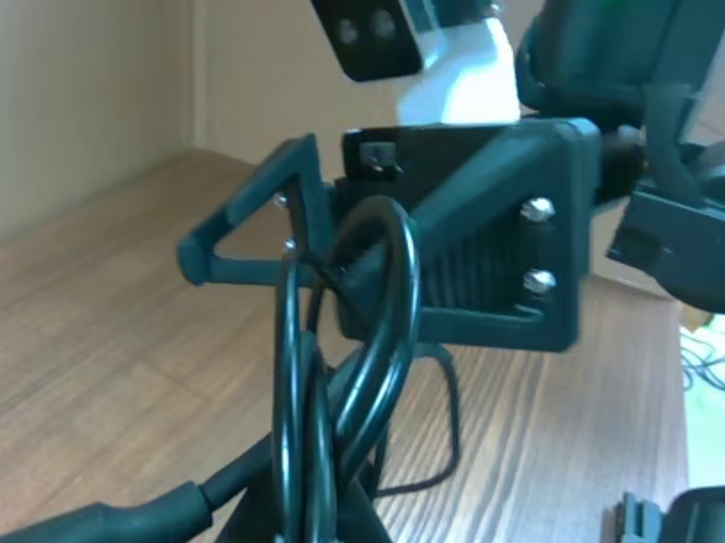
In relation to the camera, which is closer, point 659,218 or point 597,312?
point 659,218

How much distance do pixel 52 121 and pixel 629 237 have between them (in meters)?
0.718

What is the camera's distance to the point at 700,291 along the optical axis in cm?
23.4

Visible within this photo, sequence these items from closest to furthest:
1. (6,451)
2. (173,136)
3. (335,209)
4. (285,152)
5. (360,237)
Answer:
(360,237) < (285,152) < (335,209) < (6,451) < (173,136)

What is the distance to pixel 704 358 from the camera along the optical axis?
2004 millimetres

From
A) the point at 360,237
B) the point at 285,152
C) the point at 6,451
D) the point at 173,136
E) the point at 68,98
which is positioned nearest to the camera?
the point at 360,237

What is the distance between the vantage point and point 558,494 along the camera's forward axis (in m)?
0.511

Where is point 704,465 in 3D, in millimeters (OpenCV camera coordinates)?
(914, 523, 1618)

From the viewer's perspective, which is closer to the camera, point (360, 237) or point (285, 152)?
point (360, 237)

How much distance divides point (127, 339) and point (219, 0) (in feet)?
1.838

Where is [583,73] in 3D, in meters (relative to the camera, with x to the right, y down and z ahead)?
(0.087, -0.078, 0.237)

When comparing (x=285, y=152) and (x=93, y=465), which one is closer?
(x=285, y=152)

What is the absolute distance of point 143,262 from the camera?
27.63 inches

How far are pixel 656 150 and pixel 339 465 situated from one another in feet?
0.675

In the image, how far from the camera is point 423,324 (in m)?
0.164

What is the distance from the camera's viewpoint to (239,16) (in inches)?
34.15

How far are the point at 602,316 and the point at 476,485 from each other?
0.344 meters

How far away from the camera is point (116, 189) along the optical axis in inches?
33.41

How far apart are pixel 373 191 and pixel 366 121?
65.8cm

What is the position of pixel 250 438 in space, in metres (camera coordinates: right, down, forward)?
(-0.101, 0.149, 0.506)

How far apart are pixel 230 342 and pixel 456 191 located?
488mm

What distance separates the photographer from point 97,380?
53.2 cm

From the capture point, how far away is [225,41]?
35.27 inches
